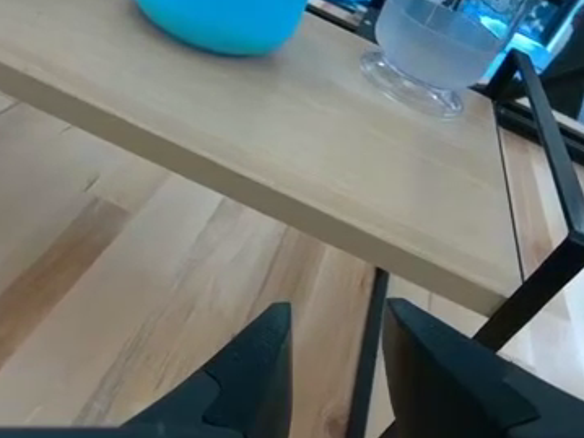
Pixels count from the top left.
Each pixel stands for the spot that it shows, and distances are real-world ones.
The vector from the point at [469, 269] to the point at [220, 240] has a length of 220 millimetres.
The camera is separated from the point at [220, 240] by 374 millimetres.
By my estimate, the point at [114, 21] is 232 millimetres from the camera.
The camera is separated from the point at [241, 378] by 70 millimetres.
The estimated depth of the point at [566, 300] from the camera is 475 millimetres.
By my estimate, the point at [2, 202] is 326 millimetres from the camera.
